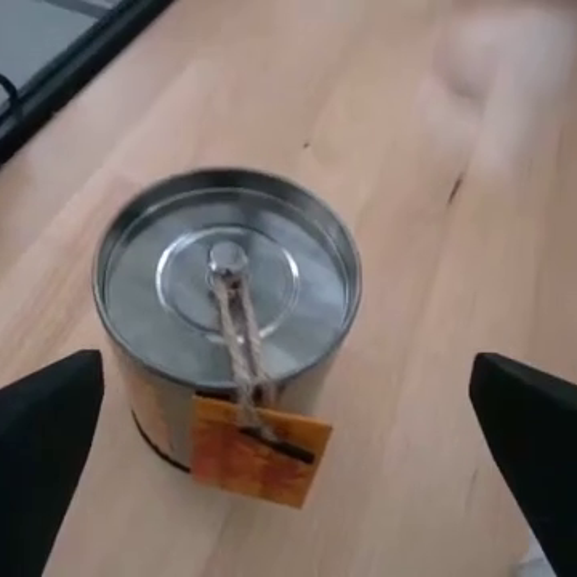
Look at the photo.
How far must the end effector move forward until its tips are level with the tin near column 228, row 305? 0.026 m
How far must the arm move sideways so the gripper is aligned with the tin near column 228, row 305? 0.015 m left
